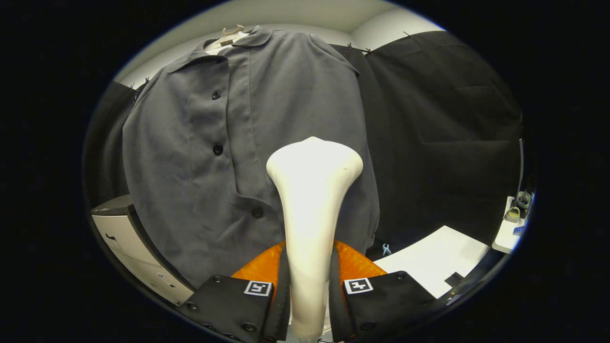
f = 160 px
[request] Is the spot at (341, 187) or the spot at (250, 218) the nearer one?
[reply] The spot at (341, 187).
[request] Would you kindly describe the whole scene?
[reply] A dark grey garment with buttons hangs in front of black curtains, seen through a round fisheye view. In the foreground, a gripper with black and orange parts and square printed markers holds a smooth white tool upright. White surfaces can be seen to the lower right, and a pale box-like object stands at the lower left.
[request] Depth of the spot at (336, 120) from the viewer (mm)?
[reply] 200 millimetres.
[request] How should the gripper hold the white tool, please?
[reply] Firmly, by its narrow handle.
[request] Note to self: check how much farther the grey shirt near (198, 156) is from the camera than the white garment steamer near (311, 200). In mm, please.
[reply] 53 millimetres.
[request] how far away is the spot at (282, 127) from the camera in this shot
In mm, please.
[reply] 202 millimetres.
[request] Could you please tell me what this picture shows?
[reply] A gripper with orange fingers holds a white, wide-headed tool in front of a dark grey buttoned garment on a hanger.
